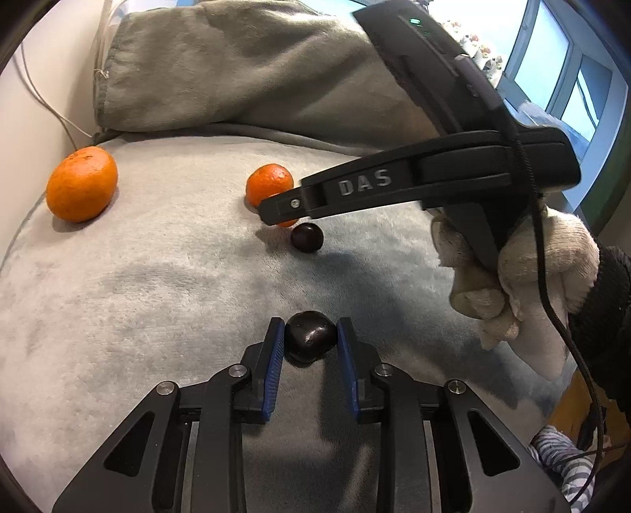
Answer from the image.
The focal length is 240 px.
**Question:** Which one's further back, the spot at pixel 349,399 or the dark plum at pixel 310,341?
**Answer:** dark plum at pixel 310,341

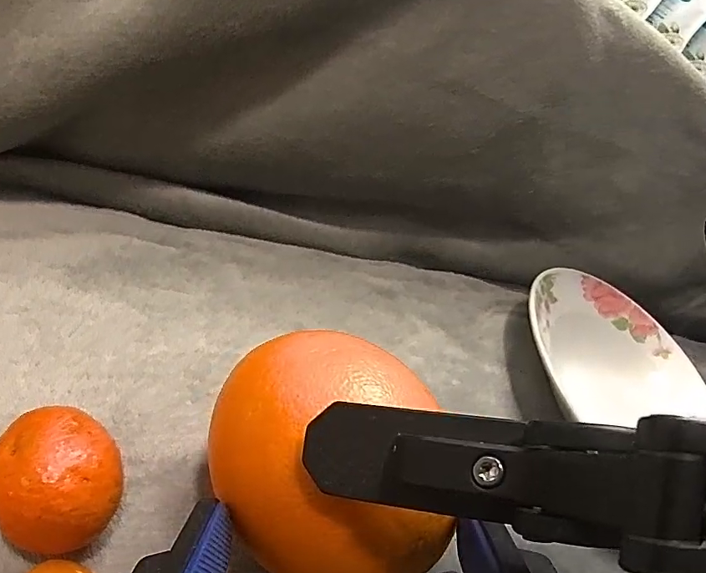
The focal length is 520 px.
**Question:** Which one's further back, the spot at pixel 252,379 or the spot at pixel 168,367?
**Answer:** spot at pixel 168,367

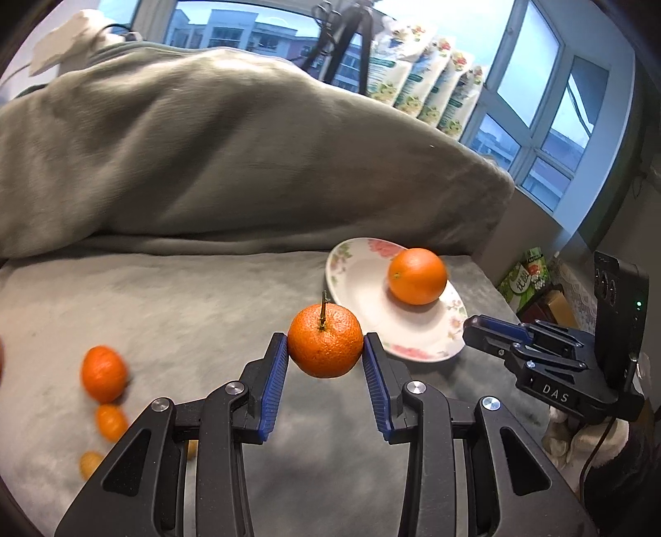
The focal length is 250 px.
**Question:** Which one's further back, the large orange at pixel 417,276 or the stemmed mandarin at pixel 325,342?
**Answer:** large orange

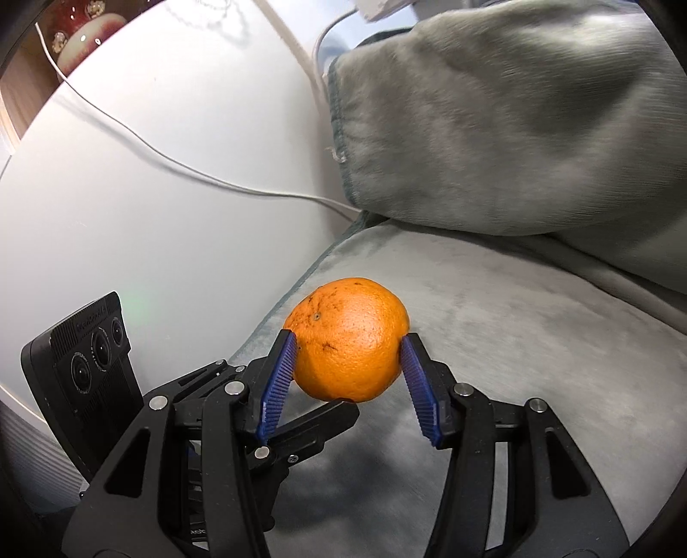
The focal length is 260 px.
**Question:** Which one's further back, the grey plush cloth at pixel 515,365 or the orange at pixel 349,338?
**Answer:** grey plush cloth

